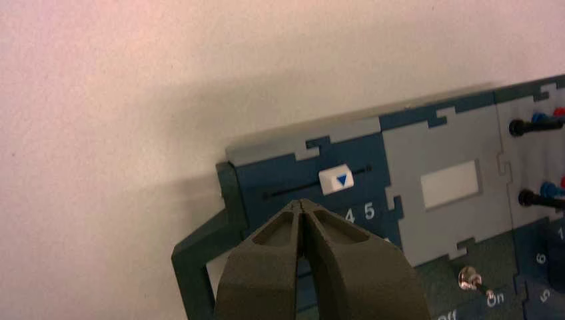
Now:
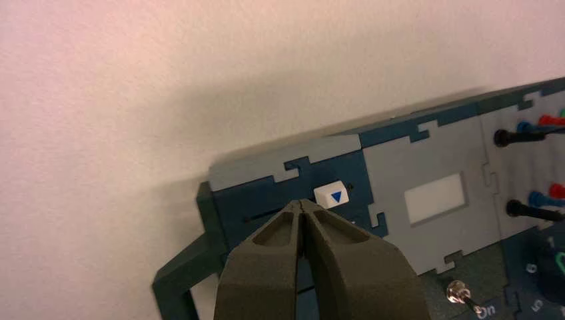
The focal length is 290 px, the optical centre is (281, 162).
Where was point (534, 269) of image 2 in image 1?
[543, 259]
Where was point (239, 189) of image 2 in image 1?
[261, 166]
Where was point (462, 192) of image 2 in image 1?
[477, 180]
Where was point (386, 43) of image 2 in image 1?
[402, 33]
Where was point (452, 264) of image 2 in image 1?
[464, 250]
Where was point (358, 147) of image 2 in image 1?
[378, 129]
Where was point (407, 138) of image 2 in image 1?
[425, 123]
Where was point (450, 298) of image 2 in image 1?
[461, 284]
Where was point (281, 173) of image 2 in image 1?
[302, 152]
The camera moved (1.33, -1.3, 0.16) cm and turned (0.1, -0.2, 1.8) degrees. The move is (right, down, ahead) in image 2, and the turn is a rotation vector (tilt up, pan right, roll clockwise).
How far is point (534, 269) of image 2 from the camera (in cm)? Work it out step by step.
Same point in image 1: (543, 259)
Lens distortion: small
With the camera's turn undone = (543, 259) rotated by (-0.1, 0.2, -1.8) degrees = (548, 252)
Shift in y = 252 - 269 = -17 px
Pixels from centre = 252 - 162 = 90 px
Depth = (focal length · move down - pixels from centre · move ahead) / shift = (290 · (-1.3) - 90 · 0.16) / (-17) = (-377 - 14.4) / (-17) = -391.4 / (-17) = 23.0 cm
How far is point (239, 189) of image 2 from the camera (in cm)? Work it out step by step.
Same point in image 1: (261, 166)
Lens distortion: small
With the camera's turn undone = (261, 166) rotated by (-0.1, 0.2, -1.8) degrees = (262, 167)
Shift in x = 262 - 239 = 23 px
Pixels from centre = 262 - 281 = -19 px
Depth = (focal length · move right - pixels from centre · move ahead) / shift = (290 · 1.33 - (-19) · 0.16) / 23 = (385.7 - (-3.04)) / 23 = 388.74 / 23 = 16.9 cm
